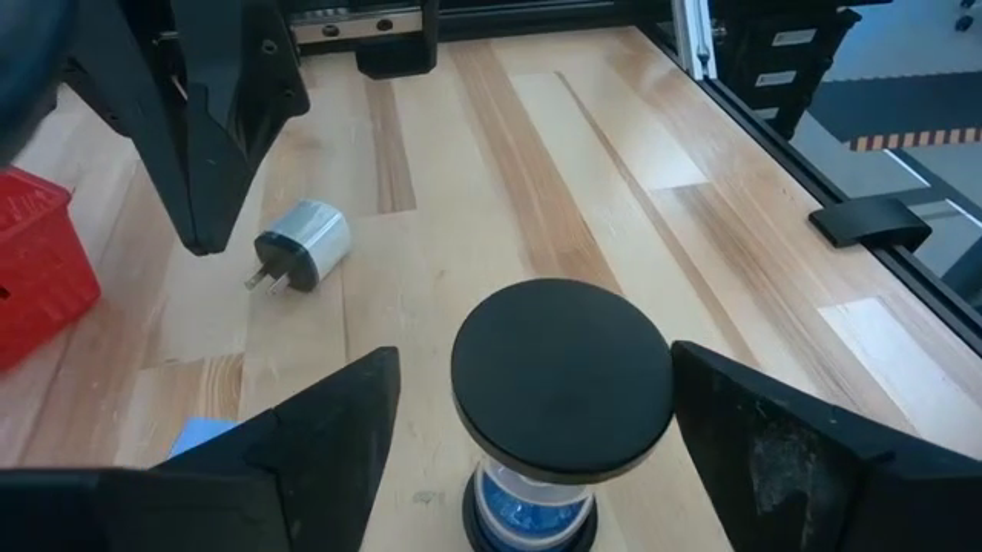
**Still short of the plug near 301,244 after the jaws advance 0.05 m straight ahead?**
Yep.

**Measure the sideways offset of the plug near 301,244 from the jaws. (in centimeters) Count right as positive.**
-9.7

